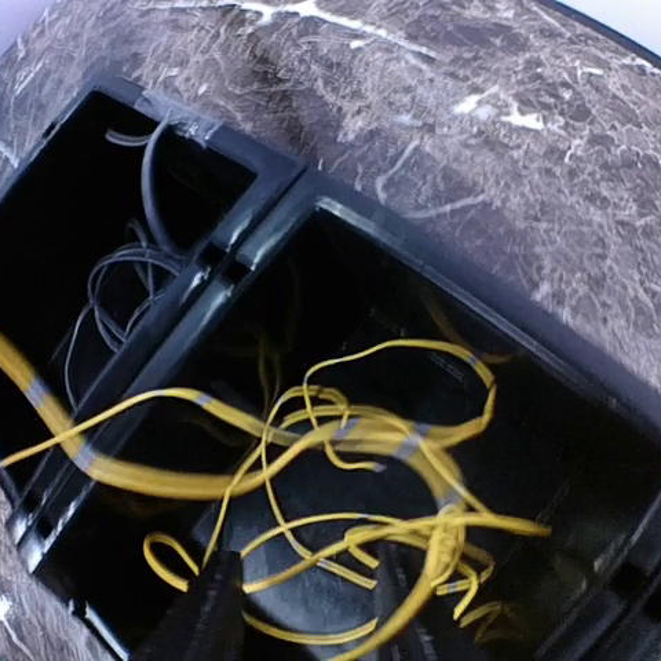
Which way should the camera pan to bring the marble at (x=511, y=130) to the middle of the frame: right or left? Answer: right
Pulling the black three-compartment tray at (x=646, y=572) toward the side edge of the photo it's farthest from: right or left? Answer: left
